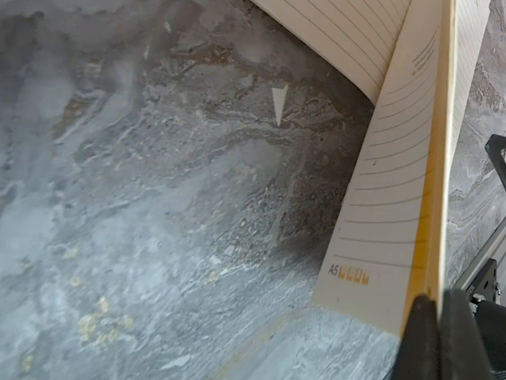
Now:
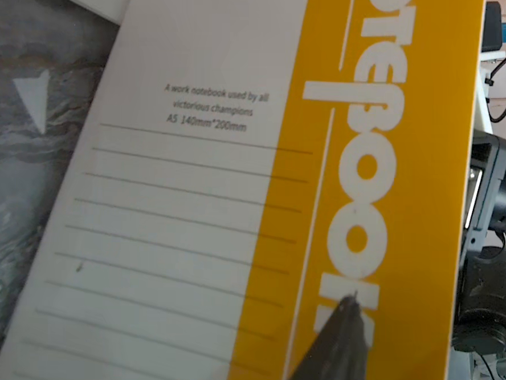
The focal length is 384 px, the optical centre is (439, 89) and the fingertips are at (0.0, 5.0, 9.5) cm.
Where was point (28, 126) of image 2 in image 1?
[273, 120]
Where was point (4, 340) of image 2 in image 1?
[242, 259]
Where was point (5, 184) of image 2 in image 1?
[257, 155]
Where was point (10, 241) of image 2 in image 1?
[253, 193]
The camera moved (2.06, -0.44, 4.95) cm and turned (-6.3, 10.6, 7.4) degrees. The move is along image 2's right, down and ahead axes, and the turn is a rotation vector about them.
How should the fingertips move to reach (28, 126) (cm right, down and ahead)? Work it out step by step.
In image 1: (273, 120)
Lens distortion: small
With the camera's turn undone = (273, 120) rotated by (6.3, -10.6, -7.4) degrees = (185, 107)
Disparity in x = 185 - 28 = 157 px
Pixels from centre = 185 - 439 = -254 px
Depth = (focal length * move right - pixels from centre * move ahead) / disparity = (384 * 2.06 - (-254) * 4.95) / 157 = (791.04 - (-1257.3)) / 157 = 2048.34 / 157 = 13.0 cm
Right of the camera = (x - centre x) * depth / focal length = (28 - 439) * 13.0 / 384 = -13.9 cm
Down from the camera = (y - centre y) * depth / focal length = (126 - 89) * 13.0 / 384 = 1.3 cm
Offset = (right, down, depth) - fingertips = (-13.9, 1.3, 13.0) - (0.0, 5.0, 9.5) = (-13.9, -3.7, 3.5) cm
Is that point where the fingertips would close? no
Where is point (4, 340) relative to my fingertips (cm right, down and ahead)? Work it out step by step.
In image 1: (242, 259)
Lens distortion: small
With the camera's turn undone = (242, 259) rotated by (6.3, -10.6, -7.4) degrees = (178, 257)
Disparity in x = 178 - 4 = 174 px
Pixels from centre = 178 - 439 = -261 px
Depth = (focal length * move right - pixels from centre * move ahead) / disparity = (384 * 2.06 - (-261) * 4.95) / 174 = (791.04 - (-1291.95)) / 174 = 2082.99 / 174 = 12.0 cm
Right of the camera ≈ -13.7 cm
Down from the camera ≈ 7.4 cm
Offset = (right, down, depth) - fingertips = (-13.7, 7.4, 12.0) - (0.0, 5.0, 9.5) = (-13.7, 2.4, 2.5) cm
Is that point where the fingertips would close? no
